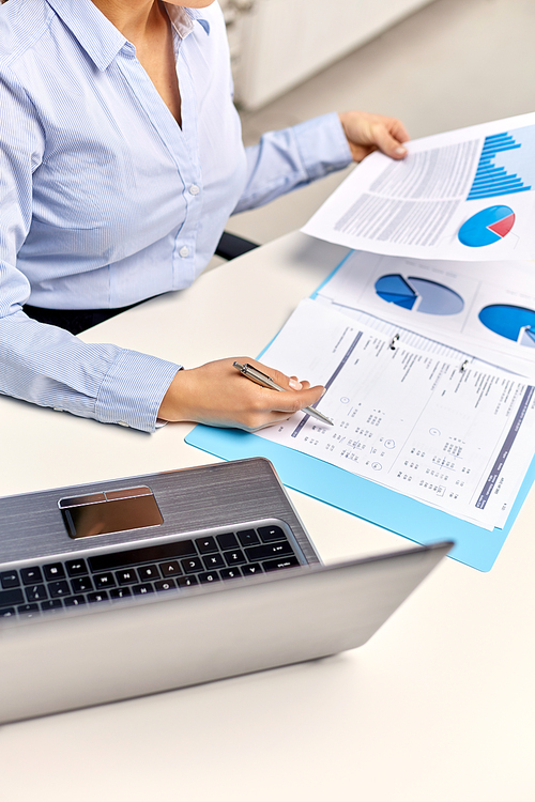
what depth is point (41, 384) at Approximately 115.3 centimeters.
Depth to the shirt cuff at pixel (134, 390), please. Approximately 114.6 centimeters.
Depth of point (190, 389) minus depth of the keyboard key at pixel (141, 555)? Approximately 18.3 centimeters.
how far is it point (499, 306) to the keyboard key at pixel (141, 555) Approximately 63.7 centimeters.
Given point (499, 306) and the silver pen at pixel (274, 386), return the one closer to the camera. The silver pen at pixel (274, 386).
how far away is point (384, 496) from the camera in this shot Approximately 110.0 centimeters.
